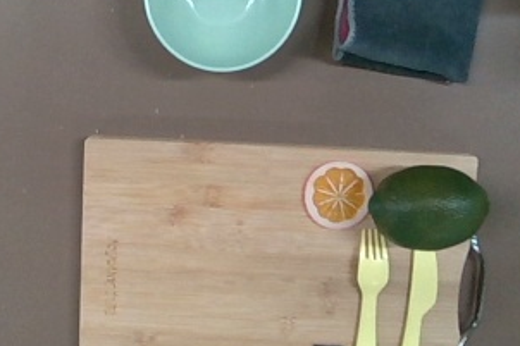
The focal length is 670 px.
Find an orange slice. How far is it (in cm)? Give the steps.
Position in the image: (338, 188)
Endpoints: (329, 228), (345, 163)
Apparent span = √((345 - 329)² + (228 - 163)²) = 67 px
True span ≈ 5.7 cm
Depth = focal length × true span / apparent span = 670 × 5.7 / 67 = 57.0 cm
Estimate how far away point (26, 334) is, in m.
0.600
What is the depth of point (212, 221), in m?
0.567
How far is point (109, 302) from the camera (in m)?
0.581
